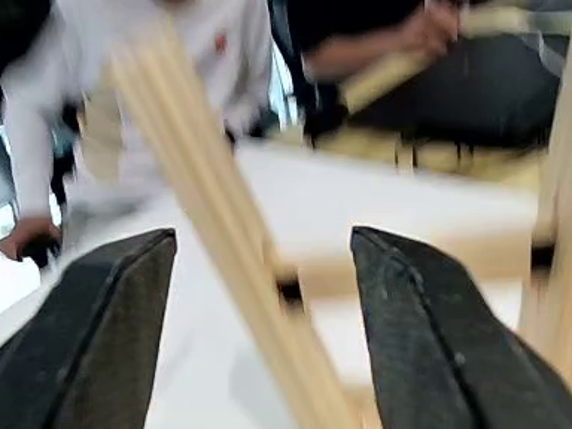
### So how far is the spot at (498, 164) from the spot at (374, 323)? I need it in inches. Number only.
19.2

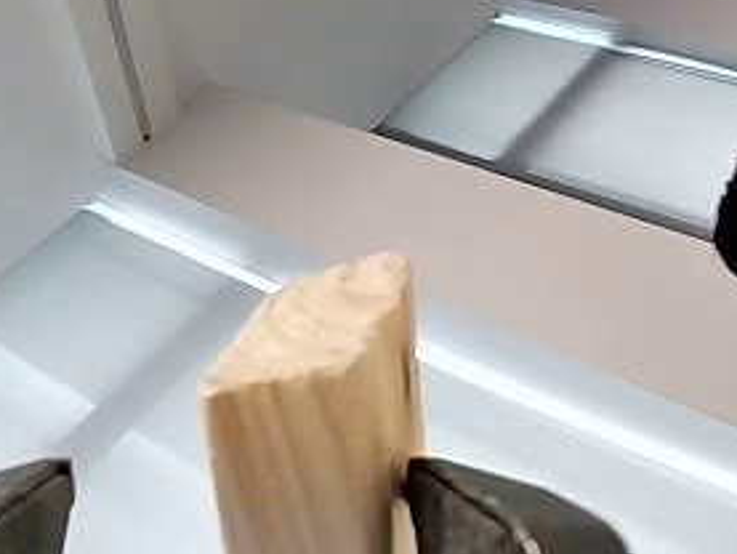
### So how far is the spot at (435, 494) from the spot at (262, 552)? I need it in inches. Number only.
0.9

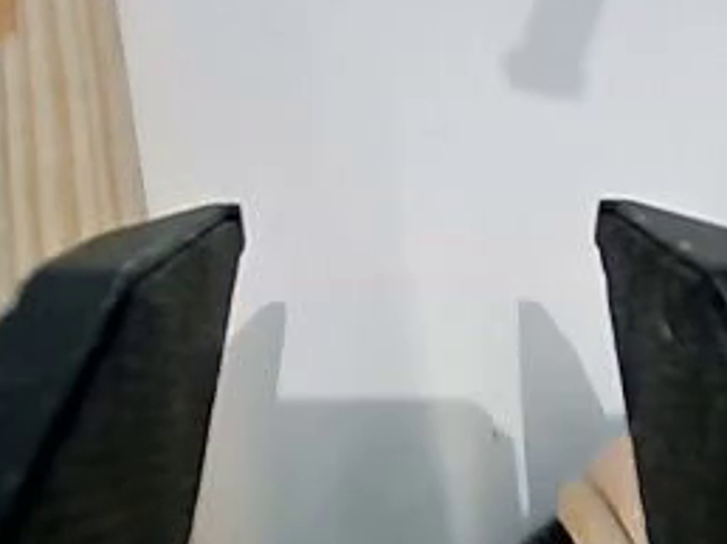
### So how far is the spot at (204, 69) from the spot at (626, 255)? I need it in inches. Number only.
4.6

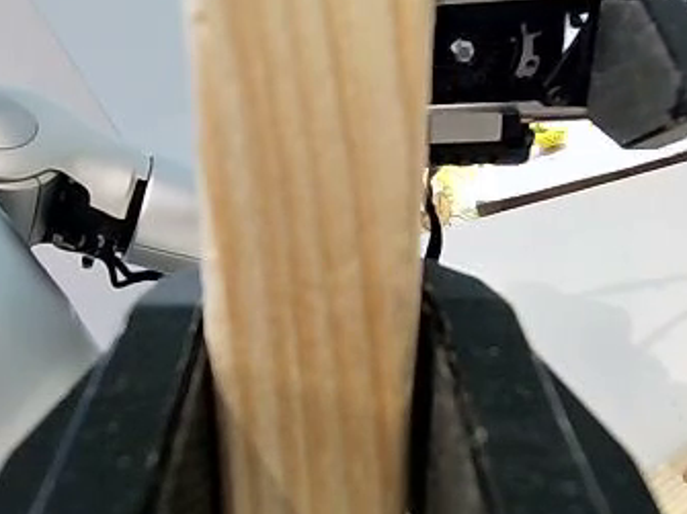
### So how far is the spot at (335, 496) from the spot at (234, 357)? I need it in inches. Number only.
0.8

